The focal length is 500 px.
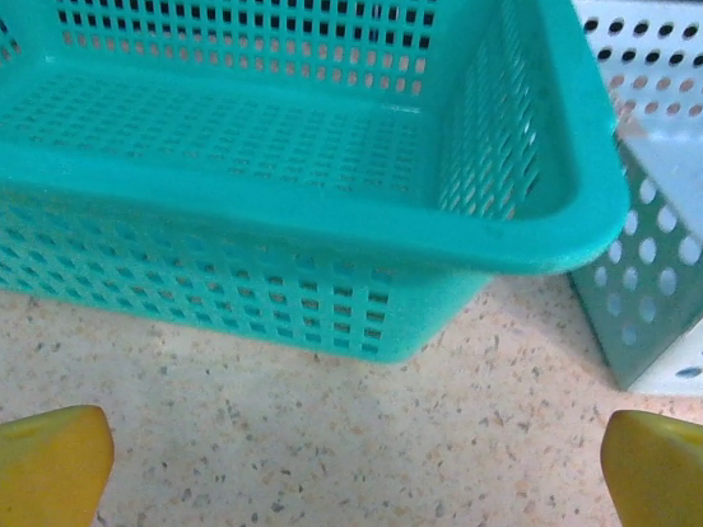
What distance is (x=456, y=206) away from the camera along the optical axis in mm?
220

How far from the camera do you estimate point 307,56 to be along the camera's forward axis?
321 mm

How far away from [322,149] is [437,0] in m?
0.11

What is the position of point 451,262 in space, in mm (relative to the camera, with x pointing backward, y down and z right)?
(-102, 0, 21)

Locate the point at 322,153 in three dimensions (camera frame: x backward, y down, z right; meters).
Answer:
(-0.289, -0.064, -0.017)

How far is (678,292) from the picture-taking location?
0.540 feet

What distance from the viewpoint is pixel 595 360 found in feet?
0.69

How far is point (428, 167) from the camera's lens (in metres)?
0.28

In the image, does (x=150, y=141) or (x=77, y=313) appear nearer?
(x=77, y=313)

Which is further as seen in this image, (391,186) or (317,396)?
(391,186)

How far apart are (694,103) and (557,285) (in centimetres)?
21.5

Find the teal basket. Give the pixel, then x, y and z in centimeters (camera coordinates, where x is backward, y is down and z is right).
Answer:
(259, 191), at (-10.7, -1.6, -2.0)

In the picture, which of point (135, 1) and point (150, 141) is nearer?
point (150, 141)

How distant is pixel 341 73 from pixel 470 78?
3.48 inches

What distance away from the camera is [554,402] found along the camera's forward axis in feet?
0.64

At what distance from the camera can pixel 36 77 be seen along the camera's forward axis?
0.33 m

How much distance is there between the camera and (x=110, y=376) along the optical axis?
0.19m

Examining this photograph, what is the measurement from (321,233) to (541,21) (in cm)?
14.7
